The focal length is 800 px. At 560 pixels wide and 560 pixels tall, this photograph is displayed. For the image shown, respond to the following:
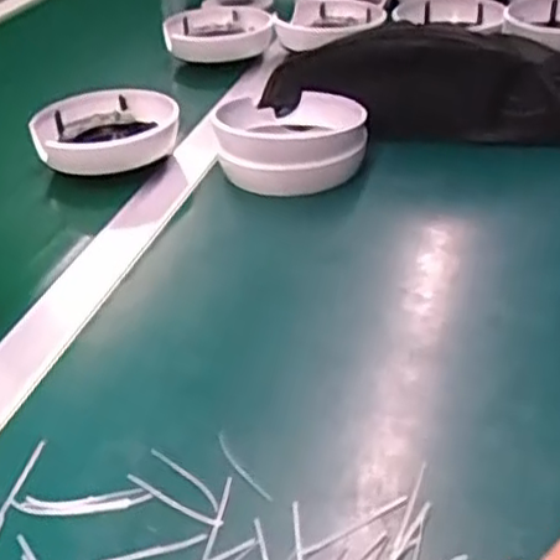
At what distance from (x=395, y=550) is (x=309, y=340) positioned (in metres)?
0.148

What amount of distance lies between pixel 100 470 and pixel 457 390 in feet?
0.591

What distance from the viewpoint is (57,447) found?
39.2cm

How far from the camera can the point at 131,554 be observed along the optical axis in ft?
1.115

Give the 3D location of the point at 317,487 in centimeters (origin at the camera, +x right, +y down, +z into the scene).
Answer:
(1.7, 9.4, 36.5)

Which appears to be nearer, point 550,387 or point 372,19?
point 550,387

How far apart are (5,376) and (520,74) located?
44.3 cm

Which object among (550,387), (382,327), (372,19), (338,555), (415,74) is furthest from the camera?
(372,19)

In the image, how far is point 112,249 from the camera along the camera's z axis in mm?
590

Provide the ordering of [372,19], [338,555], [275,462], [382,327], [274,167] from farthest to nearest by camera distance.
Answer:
[372,19] > [274,167] > [382,327] > [275,462] > [338,555]

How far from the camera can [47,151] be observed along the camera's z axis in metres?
0.618

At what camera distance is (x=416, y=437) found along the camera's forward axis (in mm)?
385

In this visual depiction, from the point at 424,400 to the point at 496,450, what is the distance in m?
0.044

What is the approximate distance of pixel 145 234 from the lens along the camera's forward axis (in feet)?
1.988

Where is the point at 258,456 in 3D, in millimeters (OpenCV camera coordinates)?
(-10, 82, 378)

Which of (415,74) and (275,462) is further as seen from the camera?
(415,74)

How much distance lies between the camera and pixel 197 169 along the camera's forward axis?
689mm

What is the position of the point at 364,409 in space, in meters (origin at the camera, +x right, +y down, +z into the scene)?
(0.043, 0.065, 0.405)

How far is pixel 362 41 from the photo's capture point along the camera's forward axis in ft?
2.113

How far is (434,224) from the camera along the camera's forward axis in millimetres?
537

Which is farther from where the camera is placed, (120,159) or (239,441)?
(120,159)

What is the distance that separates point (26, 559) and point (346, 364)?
18.2 centimetres
